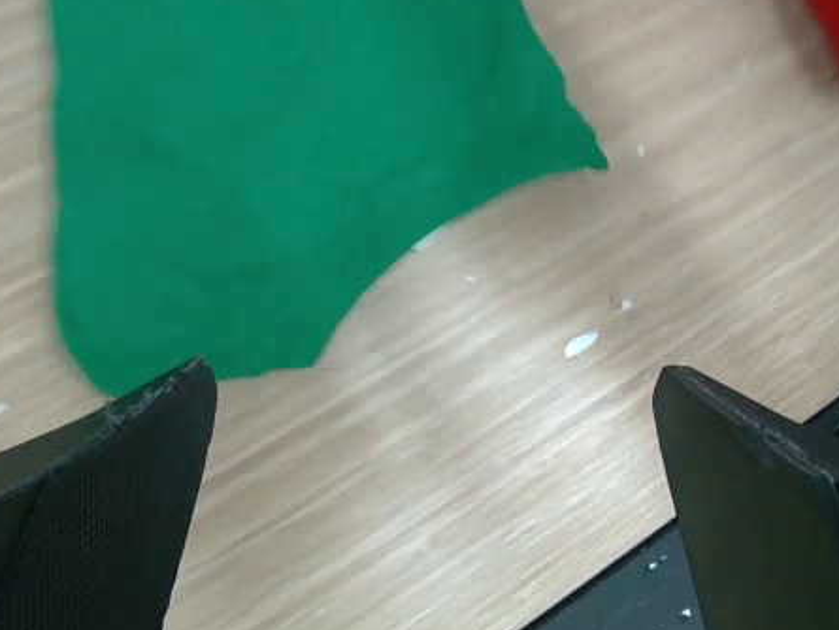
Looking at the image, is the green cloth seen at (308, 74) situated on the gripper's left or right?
left
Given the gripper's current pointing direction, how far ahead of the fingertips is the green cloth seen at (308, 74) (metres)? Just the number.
0.221
